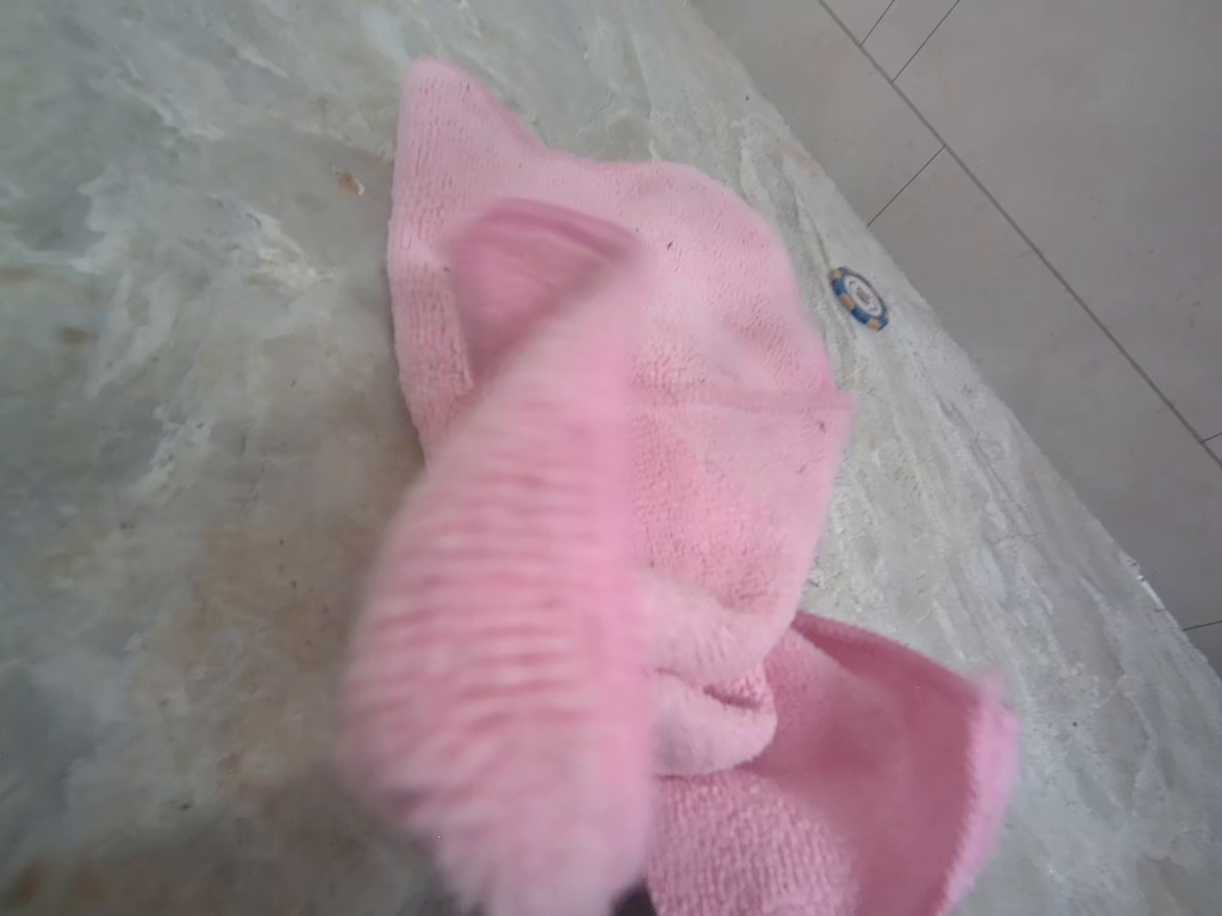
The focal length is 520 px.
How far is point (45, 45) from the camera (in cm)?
13.6
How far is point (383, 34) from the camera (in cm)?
20.2
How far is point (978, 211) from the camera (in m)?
0.35
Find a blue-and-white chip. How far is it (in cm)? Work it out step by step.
Location: (859, 296)
Endpoints: (836, 267), (883, 329)
Span in the image = √((883 - 836)² + (329 - 267)²) = 78 px
Actual span ≈ 4.2 cm
Depth = focal length · actual span / span in the image = 520 · 4.2 / 78 = 28.0 cm
